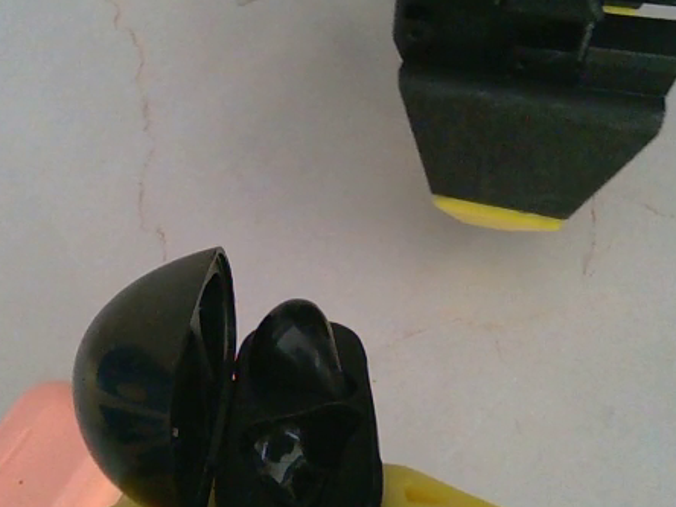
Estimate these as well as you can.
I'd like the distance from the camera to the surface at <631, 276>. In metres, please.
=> About 0.206 m.
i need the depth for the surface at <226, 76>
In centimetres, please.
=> About 25.5 cm.
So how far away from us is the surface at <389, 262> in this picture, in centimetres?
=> About 21.2 cm.
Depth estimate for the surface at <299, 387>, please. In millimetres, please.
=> About 84 mm.
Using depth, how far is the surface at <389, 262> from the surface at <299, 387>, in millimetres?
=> About 131 mm.
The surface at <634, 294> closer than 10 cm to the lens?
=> No.
